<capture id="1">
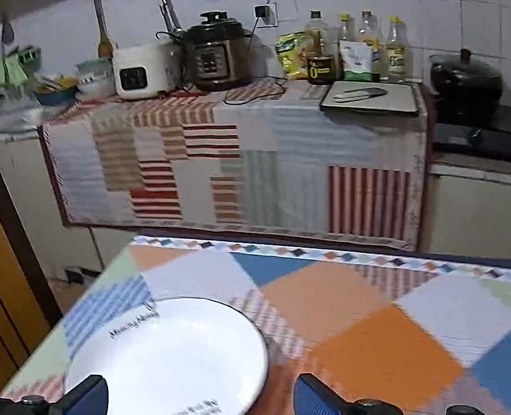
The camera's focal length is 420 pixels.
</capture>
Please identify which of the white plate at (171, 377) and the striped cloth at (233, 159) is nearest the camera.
The white plate.

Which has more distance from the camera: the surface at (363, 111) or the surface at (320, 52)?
The surface at (320, 52).

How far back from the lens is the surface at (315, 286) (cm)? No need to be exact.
52 cm.

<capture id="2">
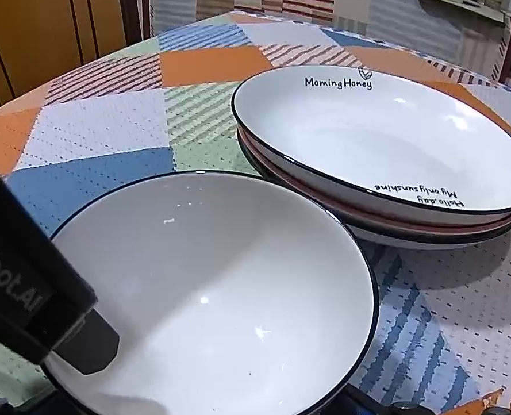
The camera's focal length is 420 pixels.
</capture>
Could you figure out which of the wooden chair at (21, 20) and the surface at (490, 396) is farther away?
The wooden chair at (21, 20).

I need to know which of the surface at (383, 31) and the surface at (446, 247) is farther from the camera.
The surface at (383, 31).

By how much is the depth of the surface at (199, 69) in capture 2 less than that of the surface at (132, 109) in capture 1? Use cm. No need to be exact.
97 cm.

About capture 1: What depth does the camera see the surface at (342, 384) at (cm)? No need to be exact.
38 cm.

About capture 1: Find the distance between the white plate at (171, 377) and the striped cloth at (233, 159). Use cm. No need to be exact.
100 cm.

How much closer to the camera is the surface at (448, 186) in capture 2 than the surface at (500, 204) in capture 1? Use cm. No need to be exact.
89 cm.

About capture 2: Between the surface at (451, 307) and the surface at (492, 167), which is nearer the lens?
The surface at (451, 307).

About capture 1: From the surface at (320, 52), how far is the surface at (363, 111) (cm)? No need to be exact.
40 cm.

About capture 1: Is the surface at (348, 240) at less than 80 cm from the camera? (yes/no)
No.

